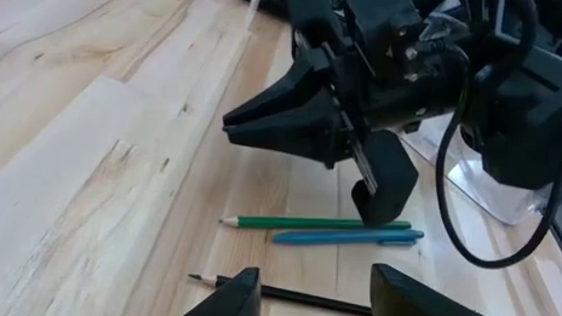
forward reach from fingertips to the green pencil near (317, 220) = 184 millimeters
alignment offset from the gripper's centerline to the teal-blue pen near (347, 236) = right: 42 millimeters / down: 63 millimeters
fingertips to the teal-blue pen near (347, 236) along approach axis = 181 millimeters
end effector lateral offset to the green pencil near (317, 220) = right: 20 millimeters
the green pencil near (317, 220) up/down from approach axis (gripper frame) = down: 51 millimeters
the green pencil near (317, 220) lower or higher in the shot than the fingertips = higher
